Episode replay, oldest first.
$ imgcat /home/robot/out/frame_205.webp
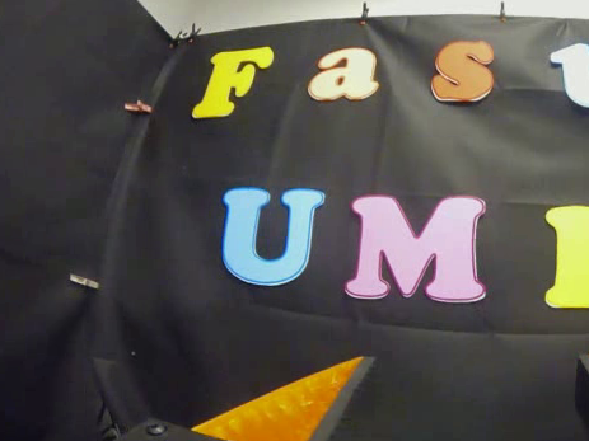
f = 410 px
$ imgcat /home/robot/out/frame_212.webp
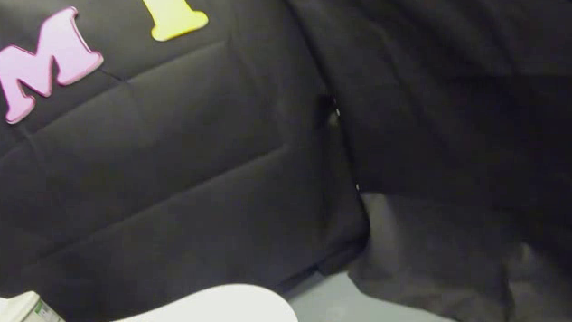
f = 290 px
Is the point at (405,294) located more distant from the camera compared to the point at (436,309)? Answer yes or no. Yes
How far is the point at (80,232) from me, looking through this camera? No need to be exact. Approx. 72 centimetres
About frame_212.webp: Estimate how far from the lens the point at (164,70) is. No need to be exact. Approx. 76 centimetres
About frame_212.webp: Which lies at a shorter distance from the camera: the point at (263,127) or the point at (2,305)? The point at (2,305)
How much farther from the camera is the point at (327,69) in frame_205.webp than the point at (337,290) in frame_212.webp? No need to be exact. 19 centimetres
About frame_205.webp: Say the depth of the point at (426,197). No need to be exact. Approx. 105 centimetres
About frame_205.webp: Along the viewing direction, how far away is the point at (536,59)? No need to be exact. Approx. 100 centimetres
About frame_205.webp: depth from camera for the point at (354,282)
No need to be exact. Approx. 108 centimetres
